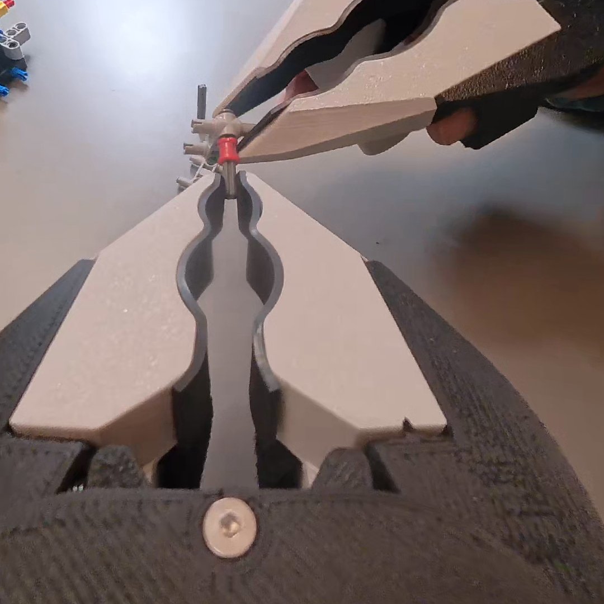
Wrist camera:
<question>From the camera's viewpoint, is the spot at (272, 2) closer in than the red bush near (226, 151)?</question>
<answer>no</answer>
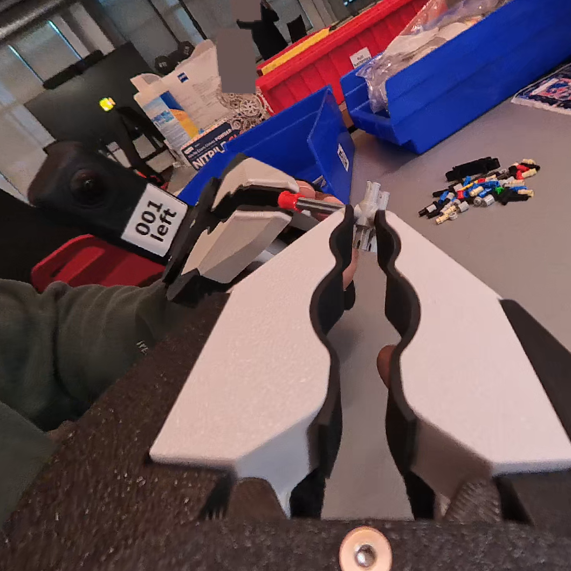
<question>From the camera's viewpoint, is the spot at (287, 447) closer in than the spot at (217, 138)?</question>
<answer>yes</answer>
